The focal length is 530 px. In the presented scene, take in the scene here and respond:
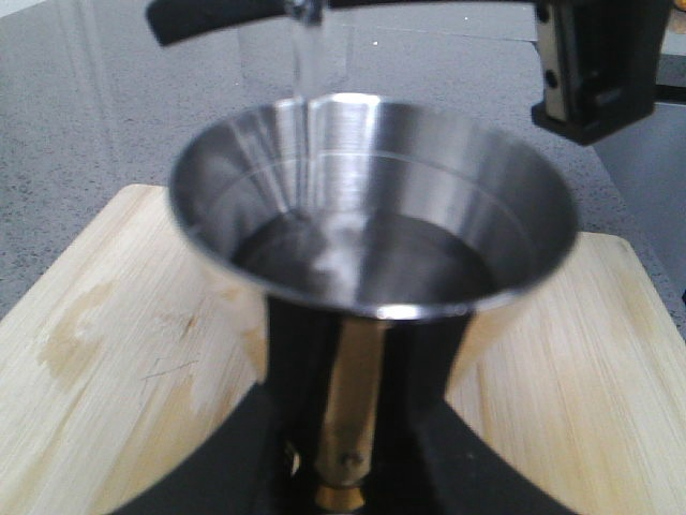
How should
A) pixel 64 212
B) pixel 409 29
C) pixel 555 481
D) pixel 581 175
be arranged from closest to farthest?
pixel 555 481 → pixel 64 212 → pixel 581 175 → pixel 409 29

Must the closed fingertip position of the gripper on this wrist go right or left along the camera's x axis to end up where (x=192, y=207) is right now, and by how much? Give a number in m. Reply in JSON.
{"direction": "left", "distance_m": 0.018}

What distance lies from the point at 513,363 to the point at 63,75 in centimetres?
45.9

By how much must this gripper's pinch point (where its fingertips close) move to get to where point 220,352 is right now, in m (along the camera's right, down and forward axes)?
(-0.047, 0.012, 0.087)

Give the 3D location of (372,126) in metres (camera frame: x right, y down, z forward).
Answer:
(0.005, -0.018, 0.086)

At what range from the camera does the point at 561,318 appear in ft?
0.75

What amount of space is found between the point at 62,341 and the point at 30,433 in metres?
0.04

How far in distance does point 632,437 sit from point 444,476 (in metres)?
0.15

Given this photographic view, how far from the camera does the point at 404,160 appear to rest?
8.8 cm

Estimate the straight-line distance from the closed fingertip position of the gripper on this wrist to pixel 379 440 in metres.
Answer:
0.04

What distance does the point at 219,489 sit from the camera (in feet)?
0.21

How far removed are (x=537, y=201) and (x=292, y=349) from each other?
4.3 cm

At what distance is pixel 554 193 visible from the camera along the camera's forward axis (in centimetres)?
7.2

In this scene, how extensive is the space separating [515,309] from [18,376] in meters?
0.19

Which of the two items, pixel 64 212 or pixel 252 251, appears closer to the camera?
pixel 252 251

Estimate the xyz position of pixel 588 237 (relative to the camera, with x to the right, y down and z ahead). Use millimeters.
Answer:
(130, 1, 281)

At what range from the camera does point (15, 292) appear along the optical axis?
24.9cm

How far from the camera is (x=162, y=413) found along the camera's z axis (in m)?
0.18

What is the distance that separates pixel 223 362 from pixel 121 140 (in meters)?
0.25

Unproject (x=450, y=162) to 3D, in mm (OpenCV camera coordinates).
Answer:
(18, -12, 87)

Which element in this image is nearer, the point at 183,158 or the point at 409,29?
the point at 183,158

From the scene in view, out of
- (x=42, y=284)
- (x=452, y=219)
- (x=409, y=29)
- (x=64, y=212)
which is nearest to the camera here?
(x=452, y=219)

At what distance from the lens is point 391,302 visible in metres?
0.09

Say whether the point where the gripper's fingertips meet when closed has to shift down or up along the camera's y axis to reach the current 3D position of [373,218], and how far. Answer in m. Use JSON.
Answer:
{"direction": "up", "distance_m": 0.036}

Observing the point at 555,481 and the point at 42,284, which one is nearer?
the point at 555,481

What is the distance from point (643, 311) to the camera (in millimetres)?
236

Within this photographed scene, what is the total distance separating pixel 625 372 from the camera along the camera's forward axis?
20.6 centimetres
